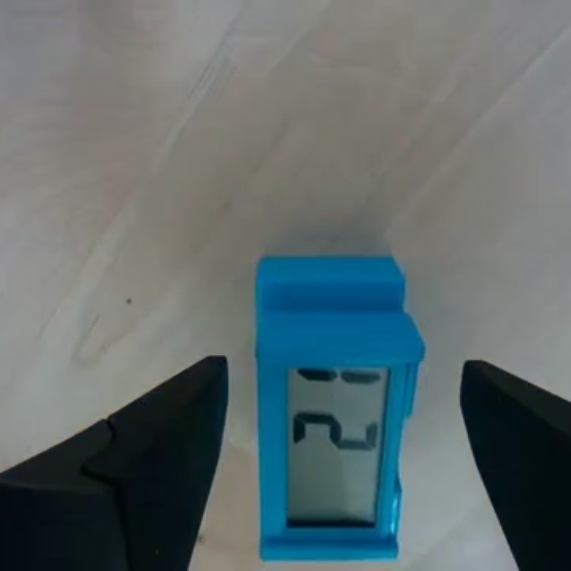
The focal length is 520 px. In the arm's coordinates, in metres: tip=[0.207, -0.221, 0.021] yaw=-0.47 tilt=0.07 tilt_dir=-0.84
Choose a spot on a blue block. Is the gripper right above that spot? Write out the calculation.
Blue block: at (337, 408)
Spot straight below the gripper: (342, 379)
Gap right in the image ~ -0.001 m
Gap up in the image ~ -0.007 m
Image right, in the arm's axes = (cos(yaw), sin(yaw)) = (cos(-0.47), sin(-0.47)) = (0.892, -0.453)
Image up, in the arm's axes = (-sin(yaw), cos(yaw)) = (0.453, 0.892)
Move = gap right * image right + gap up * image up = -0.001 * (0.892, -0.453) + (-0.007) * (0.453, 0.892) = (-0.004, -0.006) m
Goal = tip + move = (0.207, -0.221) + (-0.004, -0.006) = (0.203, -0.227) m
Length of the move = sqrt((-0.004)**2 + (-0.006)**2) = 0.007 m
Lined up (within 0.02 m)? 0.007 < 0.02, so yes
